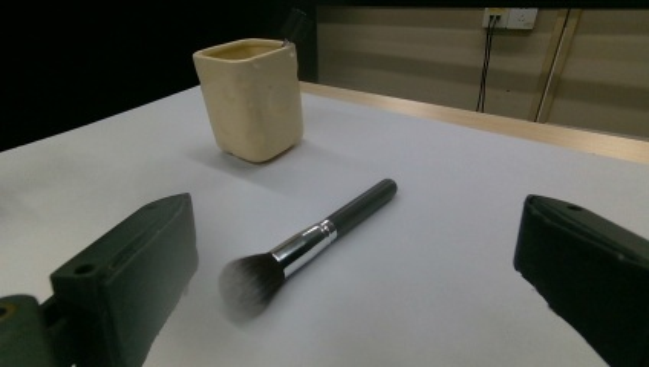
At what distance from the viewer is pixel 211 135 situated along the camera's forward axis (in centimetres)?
42.0

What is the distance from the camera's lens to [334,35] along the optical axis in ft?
5.228

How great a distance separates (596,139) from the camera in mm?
382

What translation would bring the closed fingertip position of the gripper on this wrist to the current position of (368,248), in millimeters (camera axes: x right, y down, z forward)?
(23, 41, 128)

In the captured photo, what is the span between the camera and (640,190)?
27.1cm

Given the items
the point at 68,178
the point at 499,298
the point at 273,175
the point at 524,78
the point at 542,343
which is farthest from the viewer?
the point at 524,78

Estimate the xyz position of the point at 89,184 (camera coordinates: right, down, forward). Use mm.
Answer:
(-243, 1, 342)

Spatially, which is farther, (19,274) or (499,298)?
(19,274)

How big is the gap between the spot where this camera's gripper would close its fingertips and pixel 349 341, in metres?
0.108

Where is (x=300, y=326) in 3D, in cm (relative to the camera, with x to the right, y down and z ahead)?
(-1.3, 8.4, 19.3)

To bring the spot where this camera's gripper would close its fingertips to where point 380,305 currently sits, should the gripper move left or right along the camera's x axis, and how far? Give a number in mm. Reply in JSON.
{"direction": "right", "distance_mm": 25}

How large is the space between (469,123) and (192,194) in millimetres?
357

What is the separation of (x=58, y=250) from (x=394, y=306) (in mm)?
261

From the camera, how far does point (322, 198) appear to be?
0.968ft

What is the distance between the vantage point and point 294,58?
1.083ft

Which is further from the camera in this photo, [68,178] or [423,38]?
[423,38]

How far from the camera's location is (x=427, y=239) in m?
0.243

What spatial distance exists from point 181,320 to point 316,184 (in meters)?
0.159

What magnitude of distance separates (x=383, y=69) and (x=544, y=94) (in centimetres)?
65.7

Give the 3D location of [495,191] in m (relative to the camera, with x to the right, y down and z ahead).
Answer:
(0.147, 0.008, 0.284)

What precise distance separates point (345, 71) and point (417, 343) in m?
1.611

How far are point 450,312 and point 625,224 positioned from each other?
160 mm

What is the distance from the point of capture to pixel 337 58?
164.8 centimetres

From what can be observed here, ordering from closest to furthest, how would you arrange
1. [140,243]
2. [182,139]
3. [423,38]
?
[140,243] → [182,139] → [423,38]

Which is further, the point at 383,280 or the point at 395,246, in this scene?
the point at 395,246

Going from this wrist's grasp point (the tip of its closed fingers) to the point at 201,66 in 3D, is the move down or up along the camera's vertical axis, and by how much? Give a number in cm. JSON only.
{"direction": "up", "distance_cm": 11.7}

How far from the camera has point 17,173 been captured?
0.374 meters
